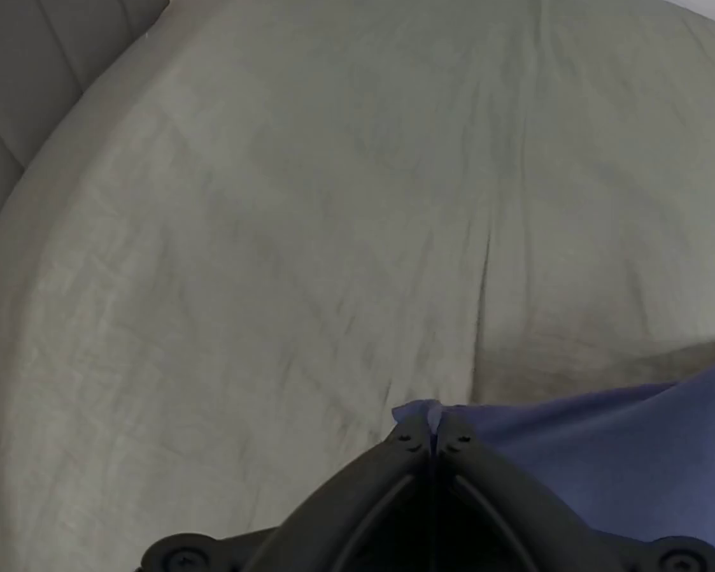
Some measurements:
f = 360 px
(1) How far back is the spot at (286, 32) relative to the spot at (536, 85), as seen by the camera?
(A) 13.9cm
(B) 5.9cm
(C) 9.1cm
(D) 3.9cm
Solution: (C) 9.1cm
(2) Order the spot at (510, 480) and the spot at (493, 364) by distance to the camera: which is closest?
(A) the spot at (510, 480)
(B) the spot at (493, 364)
Solution: (A) the spot at (510, 480)
(3) How far does the spot at (205, 520) lie from the point of view of this shot?
(A) 94.1cm
(B) 15.4cm
(C) 28.1cm
(D) 51.4cm
Solution: (B) 15.4cm
(4) how far away is the spot at (564, 298) from the camera in this shot
(A) 8.0cm
(B) 3.8cm
(C) 36.5cm
(D) 17.1cm
Solution: (D) 17.1cm
(5) Depth to the spot at (317, 434), please.
(A) 16.5cm
(B) 34.8cm
(C) 156.0cm
(D) 73.7cm
Solution: (A) 16.5cm
